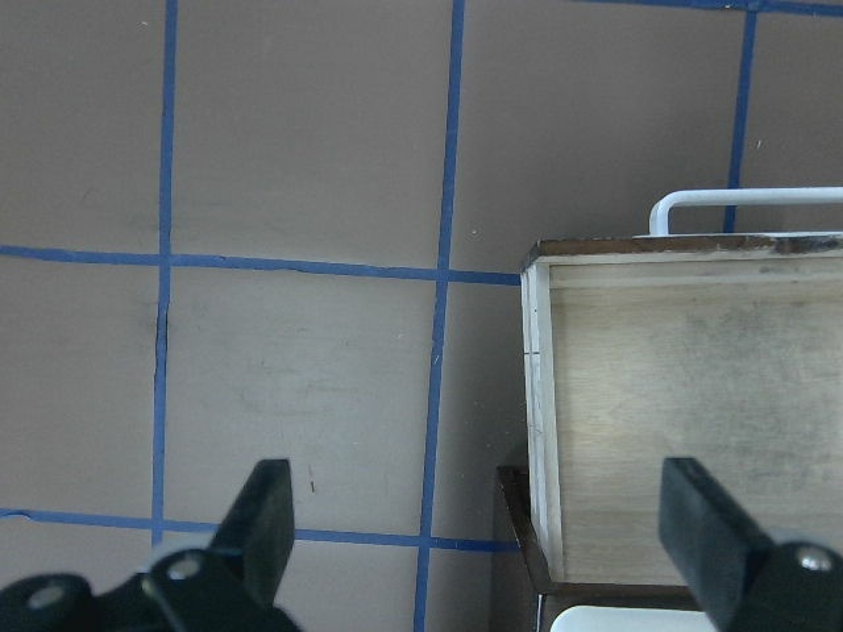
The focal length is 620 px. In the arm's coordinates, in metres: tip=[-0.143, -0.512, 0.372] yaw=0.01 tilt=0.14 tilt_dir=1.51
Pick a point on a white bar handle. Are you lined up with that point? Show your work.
White bar handle: pixel (809, 194)
Where the gripper would land: (451, 329)
Offset right in the picture: about 0.228 m
Offset up in the picture: about 0.096 m
Picture right, in the arm's axes = (cos(yaw), sin(yaw)) = (cos(0.01), sin(0.01)) = (1.000, 0.010)
Picture up, in the arm's axes = (-sin(yaw), cos(yaw)) = (-0.010, 1.000)
Move = offset right * picture right + offset up * picture up = 0.228 * (1.000, 0.010) + 0.096 * (-0.010, 1.000) = (0.227, 0.098) m
Target = tip + move = (-0.143, -0.512) + (0.227, 0.098) = (0.084, -0.414) m
Length of the move = sqrt(0.227^2 + 0.098^2) = 0.247 m
Lined up (within 0.02 m)? 0.247 >= 0.02, so no
